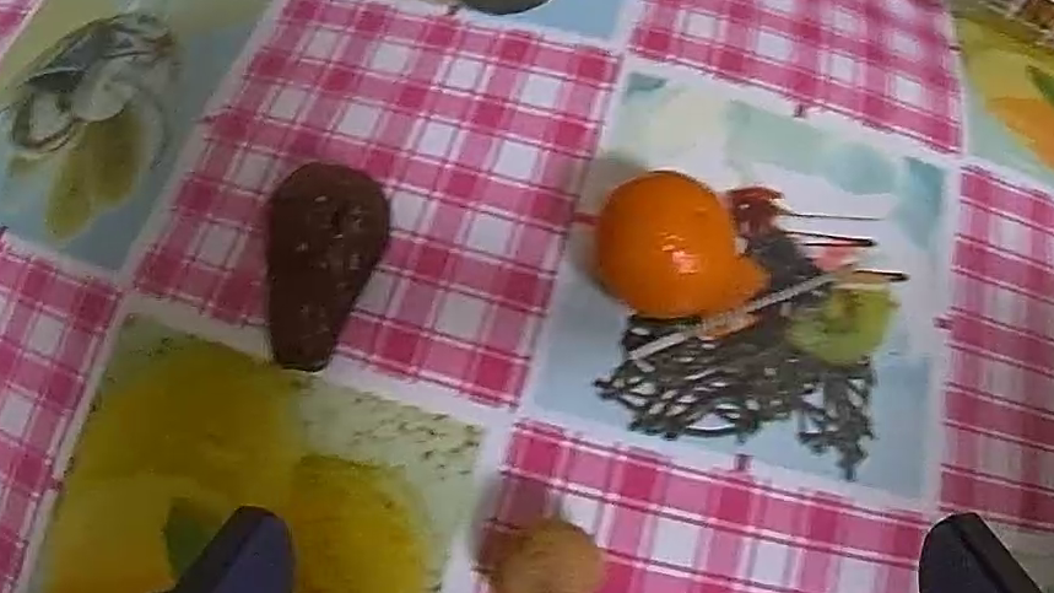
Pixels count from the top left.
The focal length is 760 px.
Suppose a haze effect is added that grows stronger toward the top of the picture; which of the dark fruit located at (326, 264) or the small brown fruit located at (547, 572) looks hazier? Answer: the dark fruit
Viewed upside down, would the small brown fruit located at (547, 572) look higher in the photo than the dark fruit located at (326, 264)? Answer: yes
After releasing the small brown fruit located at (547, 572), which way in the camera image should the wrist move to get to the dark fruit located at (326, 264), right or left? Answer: left
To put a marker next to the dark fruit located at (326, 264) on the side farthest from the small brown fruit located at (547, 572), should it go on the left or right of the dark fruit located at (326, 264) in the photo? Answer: left
